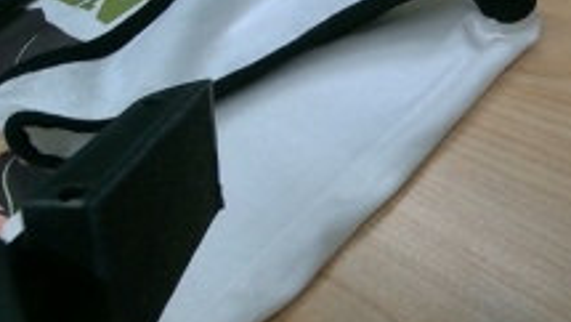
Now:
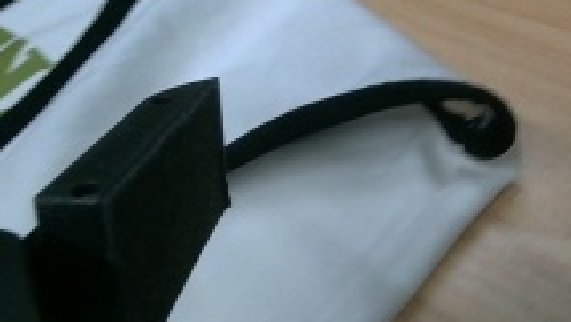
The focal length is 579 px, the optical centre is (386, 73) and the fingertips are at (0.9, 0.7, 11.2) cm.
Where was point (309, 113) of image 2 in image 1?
out of view
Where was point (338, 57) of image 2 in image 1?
out of view
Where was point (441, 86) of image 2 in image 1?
out of view
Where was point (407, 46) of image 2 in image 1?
out of view
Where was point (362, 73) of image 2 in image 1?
out of view
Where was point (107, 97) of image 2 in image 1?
[215, 0]
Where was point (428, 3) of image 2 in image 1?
out of view
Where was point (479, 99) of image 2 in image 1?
out of view
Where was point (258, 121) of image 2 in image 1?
[338, 8]
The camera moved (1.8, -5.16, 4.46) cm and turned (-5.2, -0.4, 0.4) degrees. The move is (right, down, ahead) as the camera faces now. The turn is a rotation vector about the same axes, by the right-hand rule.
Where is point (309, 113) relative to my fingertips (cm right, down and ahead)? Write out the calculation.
In image 1: out of view, so can't triangulate
Depth ≈ 14.3 cm
Right of the camera = (x − centre x) × depth ÷ focal length = (309 − 386) × 14.3 ÷ 579 = -1.9 cm
Down from the camera = (y − centre y) × depth ÷ focal length = (113 − 73) × 14.3 ÷ 579 = 1.0 cm
Offset = (right, down, depth) − fingertips = (-1.9, 1.0, 14.3) − (0.9, 0.7, 11.2) = (-2.8, 0.3, 3.1) cm
Would closing now pinch that exact spot? no
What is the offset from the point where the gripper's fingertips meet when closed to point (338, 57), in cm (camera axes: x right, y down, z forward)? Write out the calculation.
In image 1: out of view, so can't triangulate
Depth ≈ 15.8 cm
Right of the camera = (x − centre x) × depth ÷ focal length = (338 − 386) × 15.8 ÷ 579 = -1.3 cm
Down from the camera = (y − centre y) × depth ÷ focal length = (57 − 73) × 15.8 ÷ 579 = -0.4 cm
Offset = (right, down, depth) − fingertips = (-1.3, -0.4, 15.8) − (0.9, 0.7, 11.2) = (-2.2, -1.1, 4.6) cm
Would closing now pinch that exact spot? no
